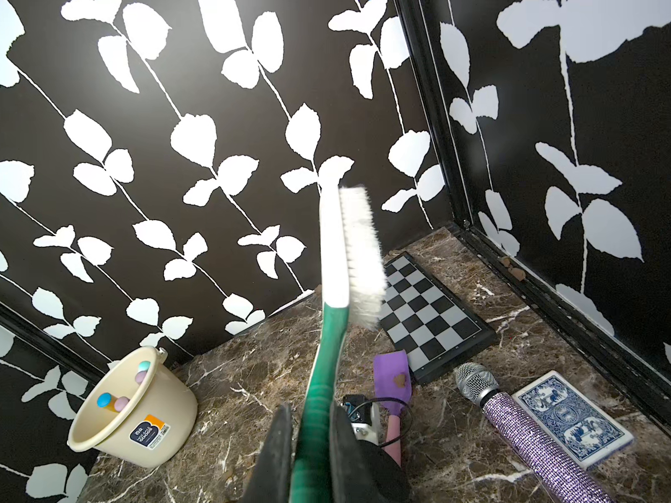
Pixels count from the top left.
the single brush near (333, 261) gripper-relative location (centimeters; use signs: + is right and down and forward): [+1.1, -2.9, +5.2]
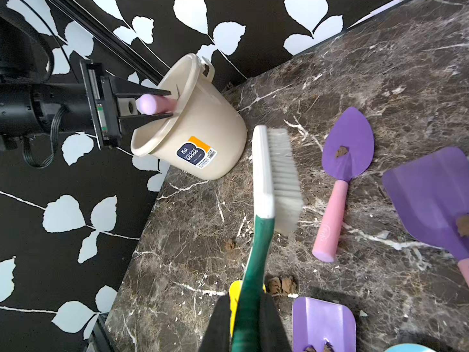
the white-bristled brush near (275, 172) gripper-relative location (centimeters; positive means right and down and forward): [+1.9, -3.0, +6.4]
